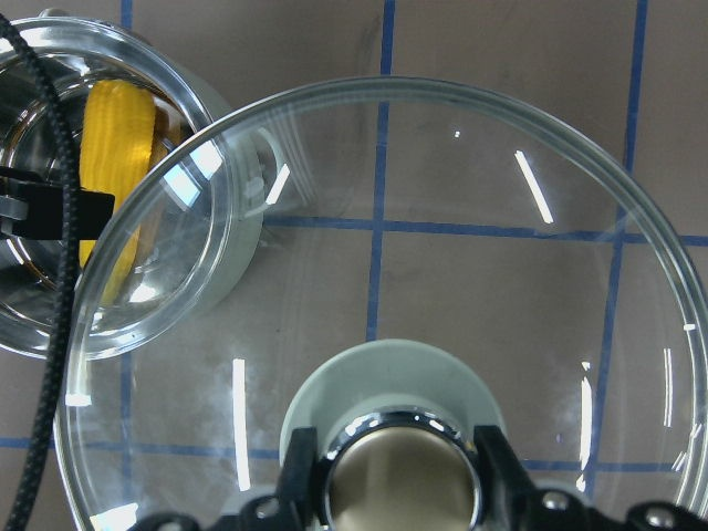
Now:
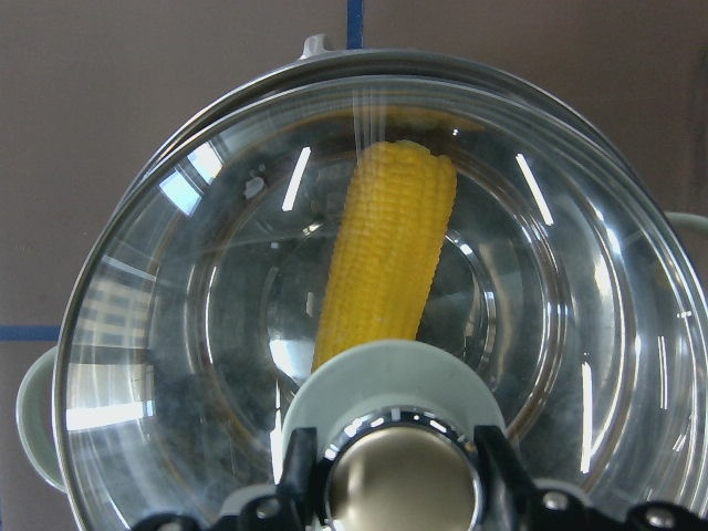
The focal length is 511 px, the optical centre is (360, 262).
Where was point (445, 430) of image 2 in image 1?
moved
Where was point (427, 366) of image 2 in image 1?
moved
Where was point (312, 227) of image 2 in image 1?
hidden
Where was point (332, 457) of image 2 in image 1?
moved
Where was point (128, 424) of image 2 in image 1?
out of view
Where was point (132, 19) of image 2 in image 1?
out of view
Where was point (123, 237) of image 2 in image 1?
out of view
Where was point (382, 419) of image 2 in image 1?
moved
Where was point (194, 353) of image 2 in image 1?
out of view
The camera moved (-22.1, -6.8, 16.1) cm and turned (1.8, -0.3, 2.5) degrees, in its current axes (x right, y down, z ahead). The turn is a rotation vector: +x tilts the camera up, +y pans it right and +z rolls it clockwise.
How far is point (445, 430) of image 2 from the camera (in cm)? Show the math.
Match in image 1: it moved, so can't triangulate
Depth by eye ≈ 13.5 cm
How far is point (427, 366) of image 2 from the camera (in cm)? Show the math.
Match in image 1: it moved, so can't triangulate
Depth by eye ≈ 15.3 cm
